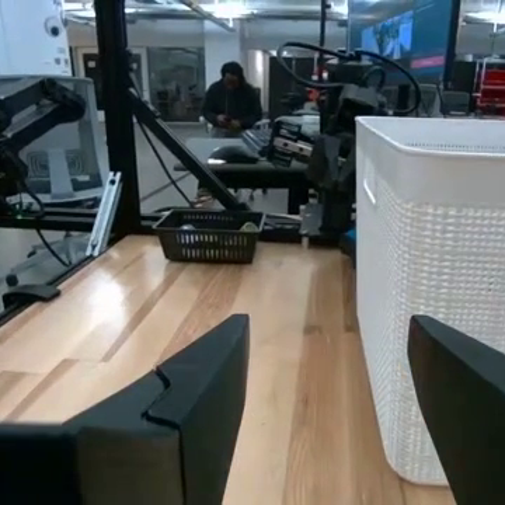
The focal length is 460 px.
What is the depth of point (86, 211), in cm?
85.3
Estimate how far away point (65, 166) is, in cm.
275.0
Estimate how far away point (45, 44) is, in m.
3.945
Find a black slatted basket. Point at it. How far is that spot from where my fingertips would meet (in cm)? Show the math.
Where the fingertips would meet: at (329, 332), depth: about 10.9 cm
Black slatted basket: at (204, 237), depth: about 65.2 cm
Ahead = object depth - fingertip depth = 65.2 - 10.9 = 54.3 cm
Right of the fingertips: about -12.7 cm
Down from the fingertips: about -4.4 cm
Distance = sqrt(ahead^2 + right^2 + down^2) = sqrt(54.3^2 + (-12.7)^2 + (-4.4)^2) = 55.9 cm
